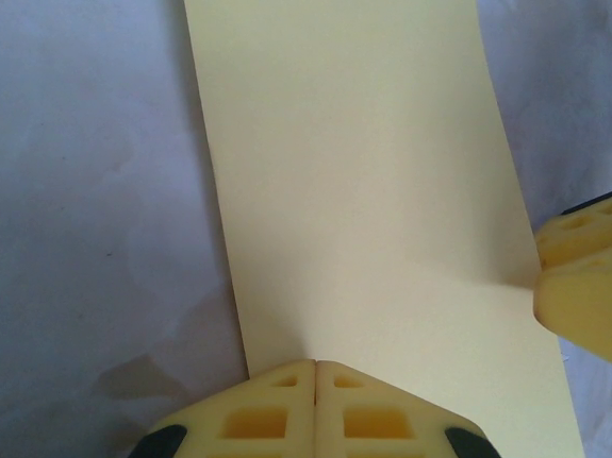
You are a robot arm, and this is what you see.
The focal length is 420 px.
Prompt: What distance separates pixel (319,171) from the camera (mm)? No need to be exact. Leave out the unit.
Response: 95

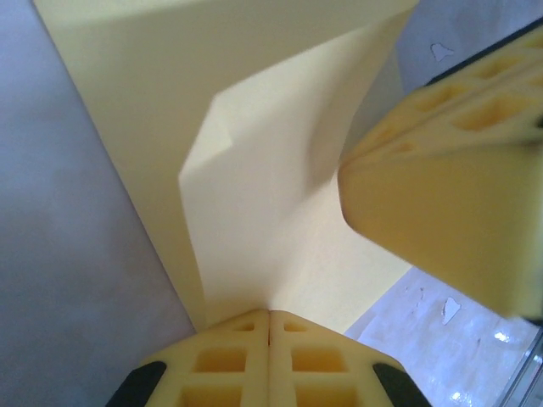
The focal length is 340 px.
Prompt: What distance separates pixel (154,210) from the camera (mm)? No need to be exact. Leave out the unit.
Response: 72

